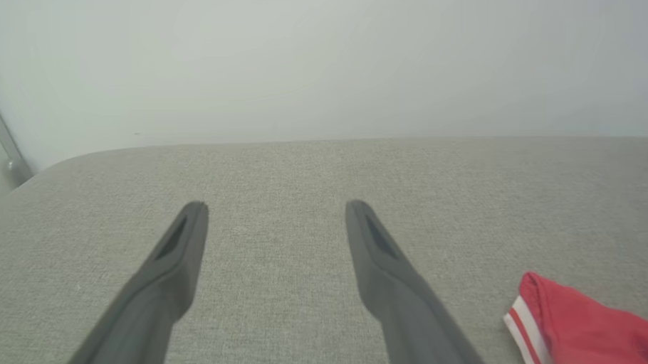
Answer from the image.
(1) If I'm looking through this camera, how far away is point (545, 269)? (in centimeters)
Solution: Estimated at 25.0 centimetres.
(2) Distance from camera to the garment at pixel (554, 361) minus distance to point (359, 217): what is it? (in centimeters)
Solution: Just about 7.8 centimetres.
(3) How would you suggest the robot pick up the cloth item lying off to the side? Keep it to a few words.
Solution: Pinch a fold, lift gently
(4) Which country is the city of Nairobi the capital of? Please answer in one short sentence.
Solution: Nairobi is the capital of Kenya.
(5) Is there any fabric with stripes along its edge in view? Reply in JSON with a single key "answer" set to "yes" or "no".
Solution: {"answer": "yes"}
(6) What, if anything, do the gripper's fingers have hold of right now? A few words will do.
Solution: Nothing, they're empty
